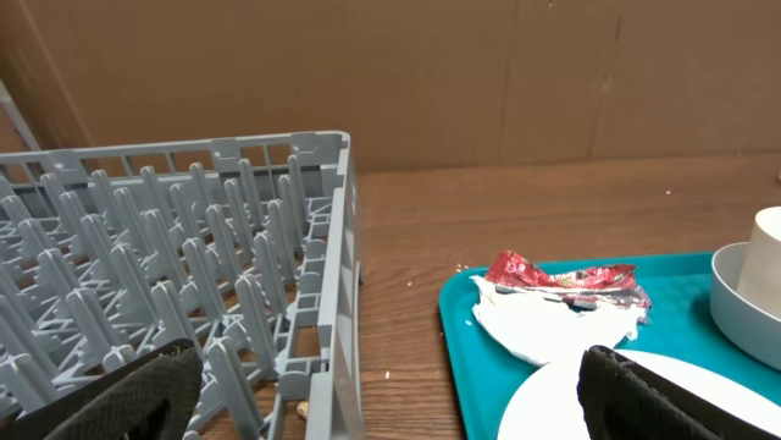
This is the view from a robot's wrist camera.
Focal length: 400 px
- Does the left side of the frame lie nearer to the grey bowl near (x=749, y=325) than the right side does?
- No
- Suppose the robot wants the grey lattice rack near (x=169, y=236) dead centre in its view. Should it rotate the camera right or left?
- Left
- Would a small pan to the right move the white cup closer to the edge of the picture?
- No
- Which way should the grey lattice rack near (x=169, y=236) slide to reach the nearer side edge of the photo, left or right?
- Left
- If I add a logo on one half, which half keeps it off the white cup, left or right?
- Left
